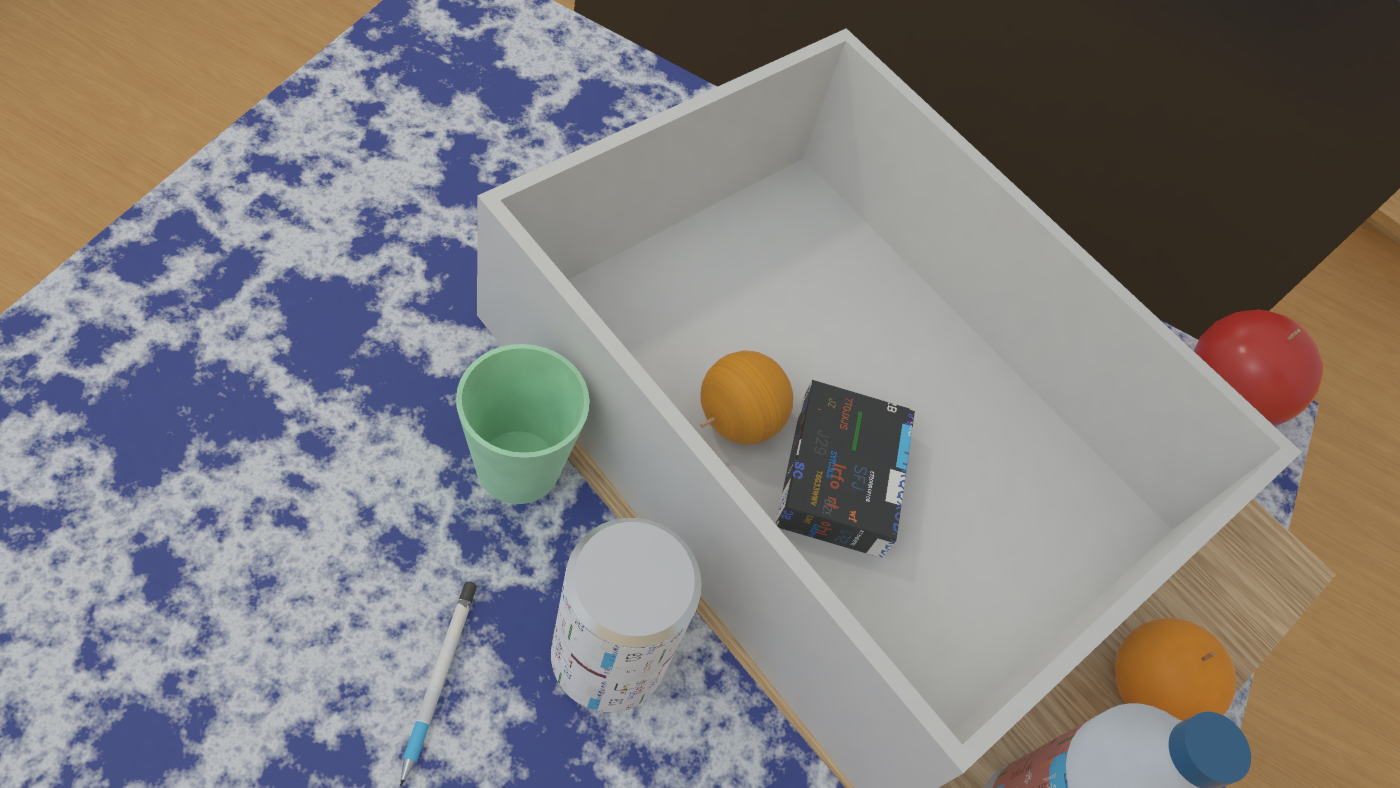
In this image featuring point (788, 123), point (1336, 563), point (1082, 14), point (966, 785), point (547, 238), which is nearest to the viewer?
point (966, 785)

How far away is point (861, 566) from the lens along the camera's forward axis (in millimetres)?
676

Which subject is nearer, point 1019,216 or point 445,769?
point 445,769

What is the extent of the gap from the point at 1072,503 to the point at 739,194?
1.068ft

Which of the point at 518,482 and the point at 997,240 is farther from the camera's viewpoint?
the point at 997,240

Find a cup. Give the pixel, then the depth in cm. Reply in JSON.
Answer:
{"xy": [521, 418], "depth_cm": 67.3}

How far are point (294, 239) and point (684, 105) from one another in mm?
278

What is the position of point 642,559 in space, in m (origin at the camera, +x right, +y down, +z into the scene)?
(-0.028, 0.080, 0.526)

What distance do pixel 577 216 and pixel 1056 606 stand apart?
39.1cm

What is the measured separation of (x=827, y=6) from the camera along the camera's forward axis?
1072mm

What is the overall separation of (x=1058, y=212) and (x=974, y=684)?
62.4 centimetres

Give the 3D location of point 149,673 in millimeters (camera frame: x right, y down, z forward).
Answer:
(-291, 148, 576)

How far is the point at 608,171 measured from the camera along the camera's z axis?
26.70 inches

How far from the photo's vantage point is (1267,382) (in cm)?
73.3

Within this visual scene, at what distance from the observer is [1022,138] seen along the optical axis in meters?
1.074

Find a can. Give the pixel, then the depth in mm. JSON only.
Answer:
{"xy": [623, 612], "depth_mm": 511}

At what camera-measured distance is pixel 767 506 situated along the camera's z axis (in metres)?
0.686

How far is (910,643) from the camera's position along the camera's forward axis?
65.5cm

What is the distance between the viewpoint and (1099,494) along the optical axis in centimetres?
73.5
